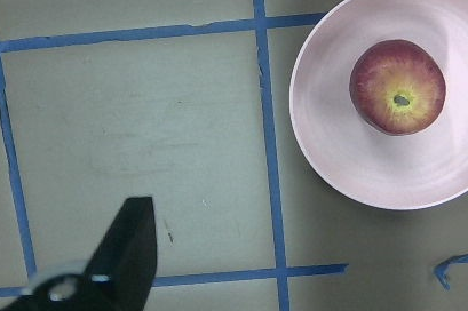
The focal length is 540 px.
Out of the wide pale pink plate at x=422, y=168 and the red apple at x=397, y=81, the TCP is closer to the red apple.
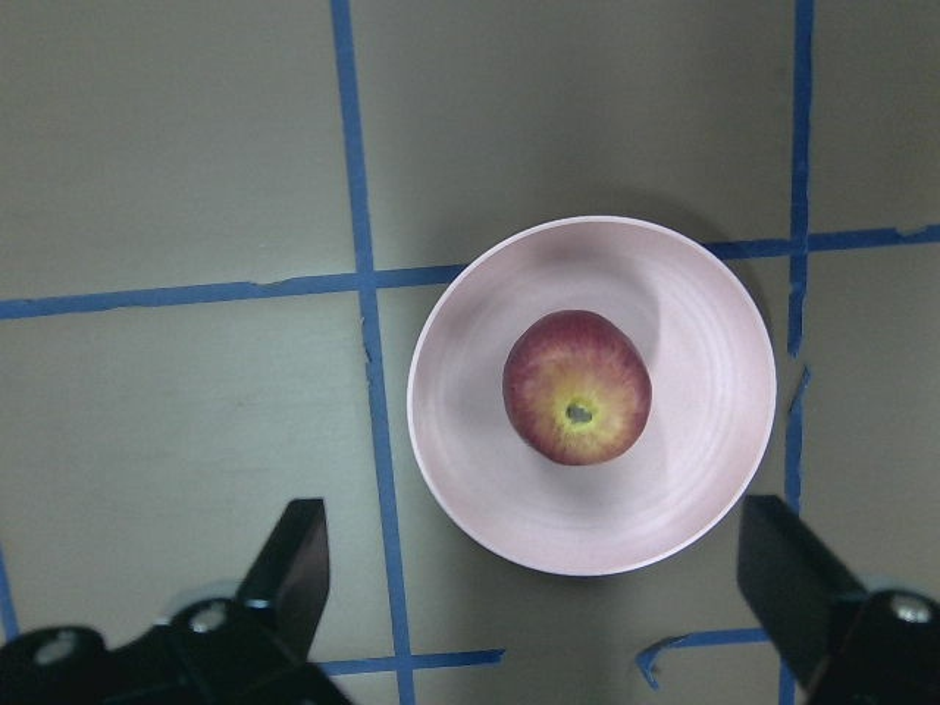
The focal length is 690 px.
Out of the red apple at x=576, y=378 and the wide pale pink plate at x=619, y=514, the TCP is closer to the red apple.
